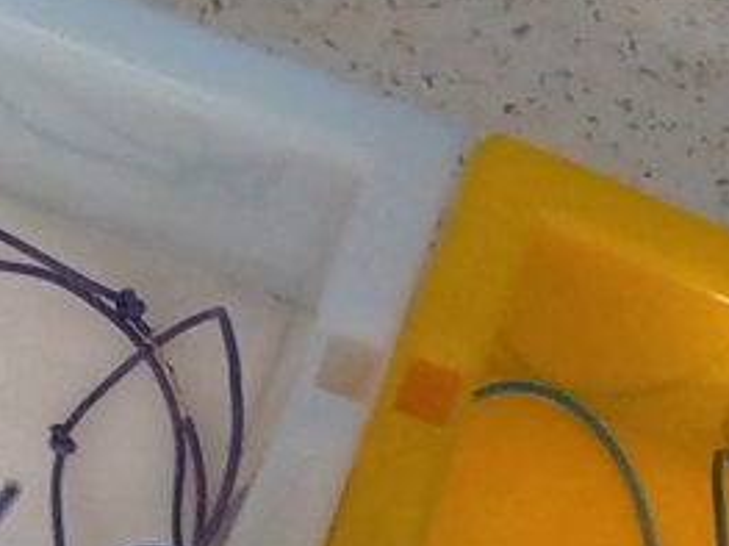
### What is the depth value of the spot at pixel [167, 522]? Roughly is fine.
Maybe 8 in.

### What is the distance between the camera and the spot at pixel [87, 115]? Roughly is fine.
I'd say 6 in.

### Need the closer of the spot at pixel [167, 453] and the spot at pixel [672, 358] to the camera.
The spot at pixel [672, 358] is the nearer one.

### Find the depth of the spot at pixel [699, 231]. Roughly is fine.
5 in.

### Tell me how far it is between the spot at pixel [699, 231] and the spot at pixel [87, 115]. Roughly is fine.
That's roughly 3 in.

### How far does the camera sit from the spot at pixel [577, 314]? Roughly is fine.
6 in or so.

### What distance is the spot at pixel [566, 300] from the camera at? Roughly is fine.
Roughly 6 in.

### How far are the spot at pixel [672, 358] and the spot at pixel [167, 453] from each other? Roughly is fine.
The distance is about 4 in.

